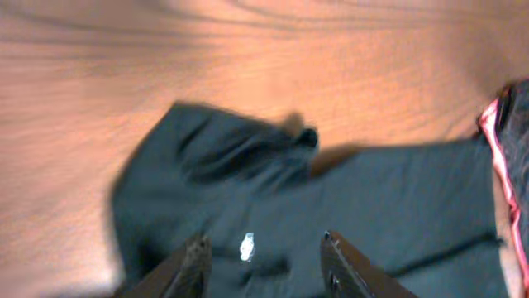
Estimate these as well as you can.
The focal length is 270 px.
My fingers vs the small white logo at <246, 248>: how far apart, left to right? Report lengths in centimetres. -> About 2.0 cm to the left, I think.
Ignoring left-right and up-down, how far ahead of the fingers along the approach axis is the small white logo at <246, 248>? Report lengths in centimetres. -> Approx. 13.5 cm.
